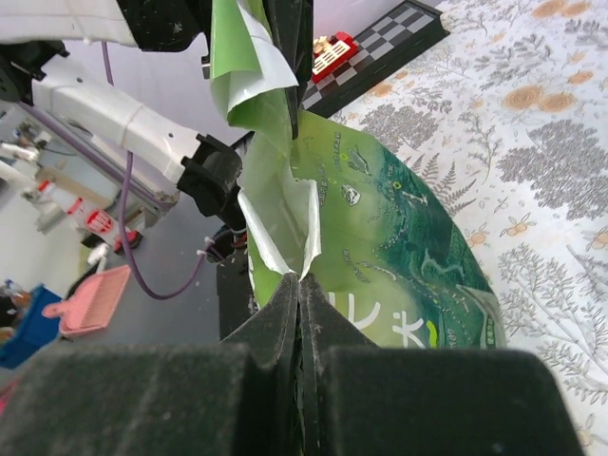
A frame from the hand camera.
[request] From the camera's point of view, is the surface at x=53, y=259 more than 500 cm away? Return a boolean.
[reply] False
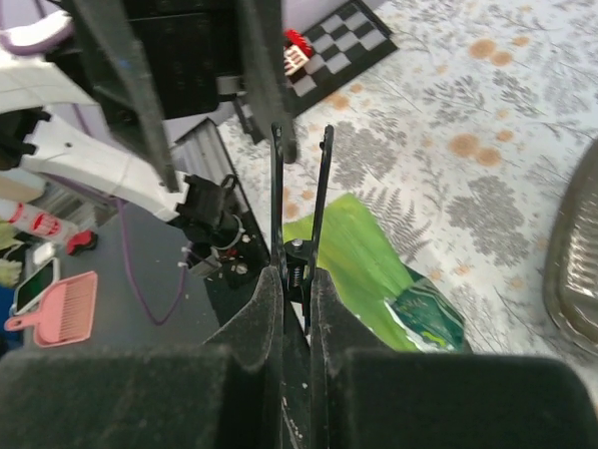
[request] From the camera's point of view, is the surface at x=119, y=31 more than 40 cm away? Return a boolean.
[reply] False
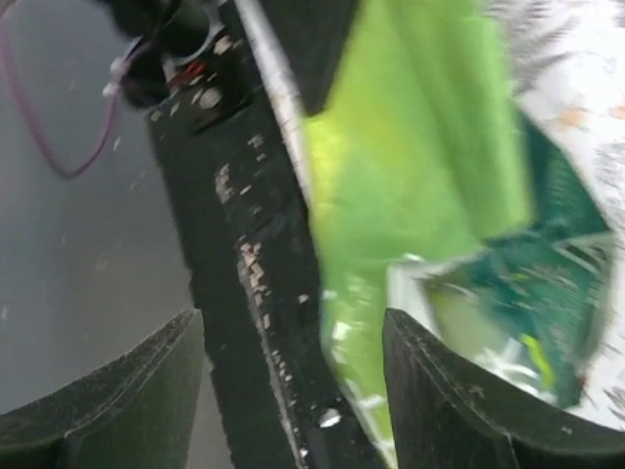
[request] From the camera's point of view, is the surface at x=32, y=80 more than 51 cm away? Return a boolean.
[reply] True
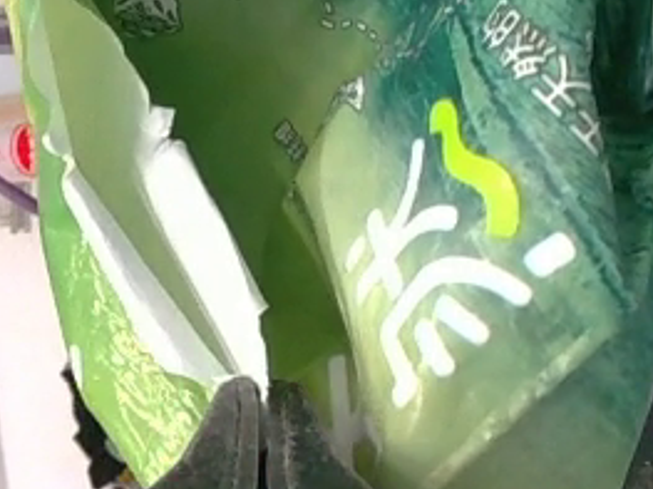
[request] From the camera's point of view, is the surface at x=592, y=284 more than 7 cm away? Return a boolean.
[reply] True
